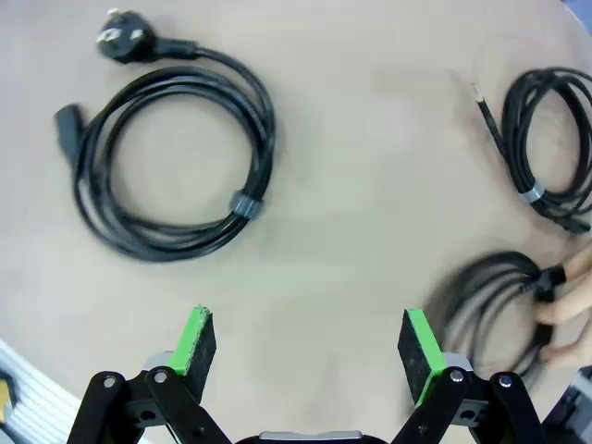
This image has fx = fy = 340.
### does the camera sit more than 43 centimetres from the surface at x=336, y=381
No

### Please determine how far apart the surface at x=383, y=198 and the surface at x=363, y=85 are. Use a full sentence.
The direct distance between the surface at x=383, y=198 and the surface at x=363, y=85 works out to 8.1 centimetres.

### Give the depth of the surface at x=363, y=85 relative to the camera. Answer in a sentence.
The distance from the camera to the surface at x=363, y=85 comes out to 21.7 centimetres.

### What's the distance to the surface at x=383, y=198 from the camera position? Use a full sentence.
From the viewpoint of this photo, the surface at x=383, y=198 is 23.0 centimetres away.

### Estimate the distance that separates the surface at x=336, y=381 and the surface at x=148, y=180. Use a full sentence.
Measured in 3D, the distance from the surface at x=336, y=381 to the surface at x=148, y=180 is 21.1 centimetres.

